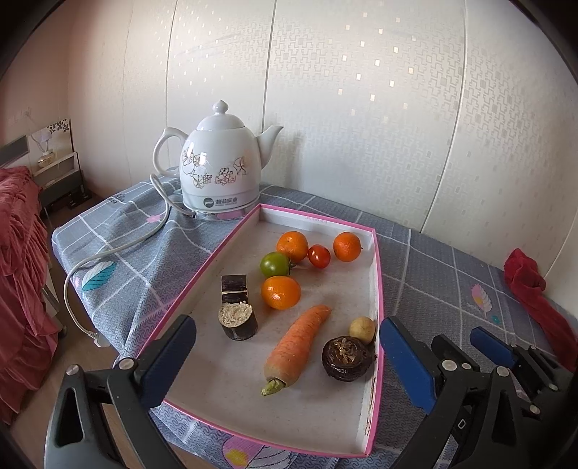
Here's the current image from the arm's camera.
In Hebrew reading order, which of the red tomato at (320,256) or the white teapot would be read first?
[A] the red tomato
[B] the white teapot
A
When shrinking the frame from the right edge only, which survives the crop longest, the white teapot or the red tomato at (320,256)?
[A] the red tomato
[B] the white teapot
B
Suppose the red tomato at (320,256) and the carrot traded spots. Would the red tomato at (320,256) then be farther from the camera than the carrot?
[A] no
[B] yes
A
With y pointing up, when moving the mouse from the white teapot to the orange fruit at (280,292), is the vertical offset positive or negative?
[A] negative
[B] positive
A
